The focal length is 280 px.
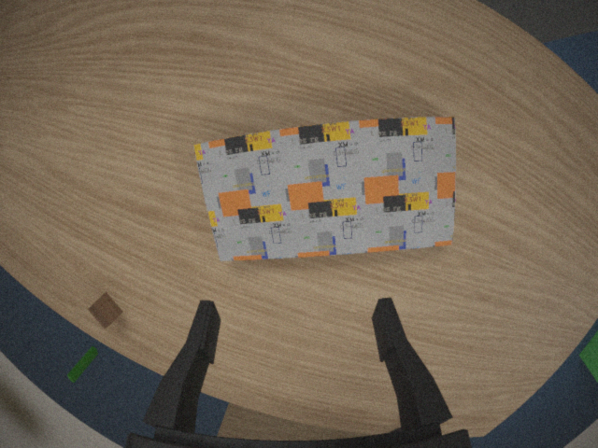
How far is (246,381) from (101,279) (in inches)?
9.15

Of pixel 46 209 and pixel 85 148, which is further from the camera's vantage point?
pixel 46 209

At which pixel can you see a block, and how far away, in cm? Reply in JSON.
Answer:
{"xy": [105, 310], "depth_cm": 28.4}

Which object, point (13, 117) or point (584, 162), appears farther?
point (13, 117)

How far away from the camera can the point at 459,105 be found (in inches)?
7.02

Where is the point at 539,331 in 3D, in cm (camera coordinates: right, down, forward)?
(31.0, 13.9, 24.5)

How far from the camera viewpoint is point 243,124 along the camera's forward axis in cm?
20.6

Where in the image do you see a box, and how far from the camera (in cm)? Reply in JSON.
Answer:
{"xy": [331, 189], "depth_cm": 19.6}

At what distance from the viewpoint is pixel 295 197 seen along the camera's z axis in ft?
0.660

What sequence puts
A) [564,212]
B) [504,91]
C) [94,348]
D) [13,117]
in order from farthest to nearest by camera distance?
[94,348] → [13,117] → [564,212] → [504,91]

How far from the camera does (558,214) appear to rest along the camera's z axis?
0.632 ft

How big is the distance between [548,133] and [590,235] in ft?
0.477

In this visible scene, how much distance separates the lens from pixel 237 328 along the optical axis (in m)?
0.285

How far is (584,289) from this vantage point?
0.708ft

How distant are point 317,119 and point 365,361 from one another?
0.842 ft

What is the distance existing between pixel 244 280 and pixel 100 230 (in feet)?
0.598

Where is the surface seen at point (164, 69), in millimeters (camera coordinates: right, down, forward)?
(-115, -132, 194)

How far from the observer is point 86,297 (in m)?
0.314

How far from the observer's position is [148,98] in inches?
8.06
